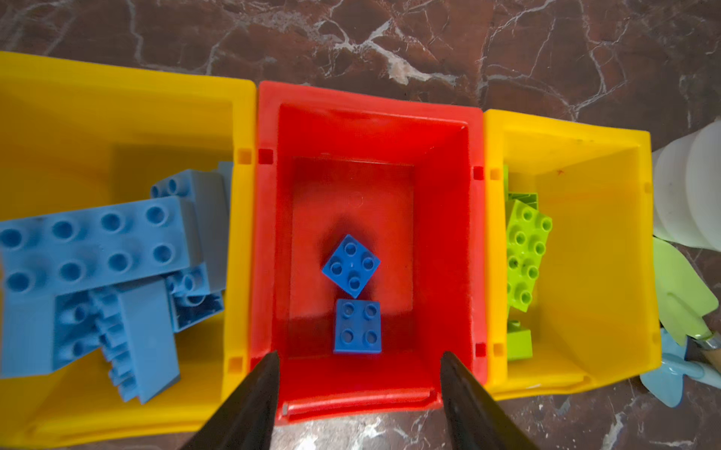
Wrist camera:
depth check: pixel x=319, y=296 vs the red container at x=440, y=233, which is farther pixel x=319, y=296
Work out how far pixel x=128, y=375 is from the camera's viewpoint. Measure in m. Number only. 0.138
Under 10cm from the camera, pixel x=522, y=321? no
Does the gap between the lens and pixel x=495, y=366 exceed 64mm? yes
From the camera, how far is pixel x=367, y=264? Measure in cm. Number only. 18.3
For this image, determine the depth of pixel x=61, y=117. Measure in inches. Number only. 5.3
